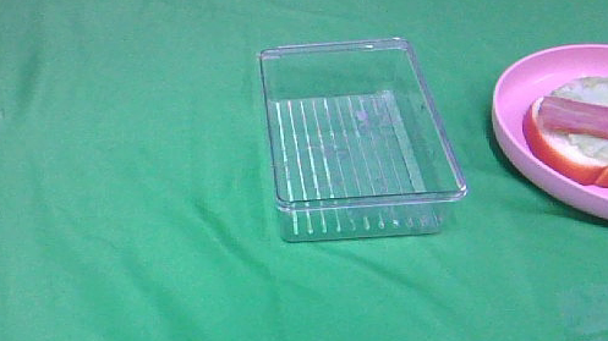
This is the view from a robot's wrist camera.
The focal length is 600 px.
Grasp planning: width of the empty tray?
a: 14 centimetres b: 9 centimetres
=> a
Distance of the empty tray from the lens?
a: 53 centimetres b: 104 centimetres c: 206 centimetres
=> a
